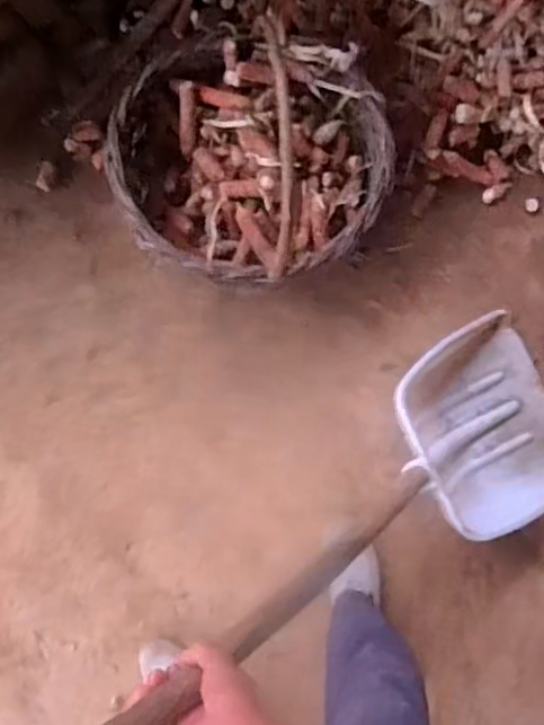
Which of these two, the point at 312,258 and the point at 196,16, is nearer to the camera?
the point at 312,258

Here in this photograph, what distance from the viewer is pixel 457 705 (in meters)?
1.237

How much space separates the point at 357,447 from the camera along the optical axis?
1.235m

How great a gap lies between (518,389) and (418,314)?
0.816 ft

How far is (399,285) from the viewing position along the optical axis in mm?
1337

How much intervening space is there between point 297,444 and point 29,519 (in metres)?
0.534

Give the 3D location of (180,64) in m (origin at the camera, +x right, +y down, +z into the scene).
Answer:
(-0.153, -0.498, 1.157)

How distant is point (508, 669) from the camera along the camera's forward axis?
4.115ft

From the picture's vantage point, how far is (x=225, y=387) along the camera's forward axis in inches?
49.01

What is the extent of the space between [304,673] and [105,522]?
47.3cm

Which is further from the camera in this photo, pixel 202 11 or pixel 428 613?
pixel 202 11

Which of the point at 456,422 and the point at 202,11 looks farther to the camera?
the point at 202,11

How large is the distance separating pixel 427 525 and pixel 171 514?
503 millimetres

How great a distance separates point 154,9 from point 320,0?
32.5cm

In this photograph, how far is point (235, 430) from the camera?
1217mm

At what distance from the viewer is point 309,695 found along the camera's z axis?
1152 mm

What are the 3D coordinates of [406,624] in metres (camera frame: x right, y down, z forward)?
(0.267, 0.521, 1.254)

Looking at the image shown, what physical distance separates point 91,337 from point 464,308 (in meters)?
0.748

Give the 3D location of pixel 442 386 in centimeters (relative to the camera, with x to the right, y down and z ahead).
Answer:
(32.2, 4.6, 122.8)

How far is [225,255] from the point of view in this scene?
1208 mm

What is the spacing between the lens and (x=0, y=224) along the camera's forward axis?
1.333 metres
